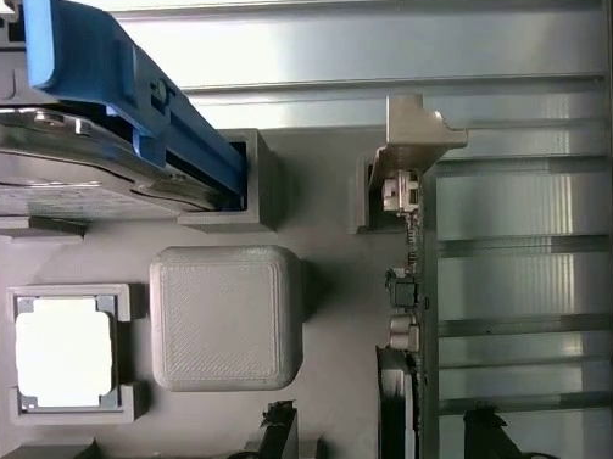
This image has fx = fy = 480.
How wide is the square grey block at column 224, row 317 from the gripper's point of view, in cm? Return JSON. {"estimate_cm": 3.0}
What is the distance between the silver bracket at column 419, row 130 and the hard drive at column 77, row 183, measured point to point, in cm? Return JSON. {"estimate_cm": 9.1}
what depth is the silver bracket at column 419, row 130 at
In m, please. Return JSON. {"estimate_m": 0.113}
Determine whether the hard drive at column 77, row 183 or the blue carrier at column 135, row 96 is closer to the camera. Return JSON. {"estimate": "blue carrier"}
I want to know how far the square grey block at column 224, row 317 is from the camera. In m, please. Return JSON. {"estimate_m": 0.092}
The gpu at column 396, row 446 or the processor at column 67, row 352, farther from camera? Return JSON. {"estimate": "processor"}
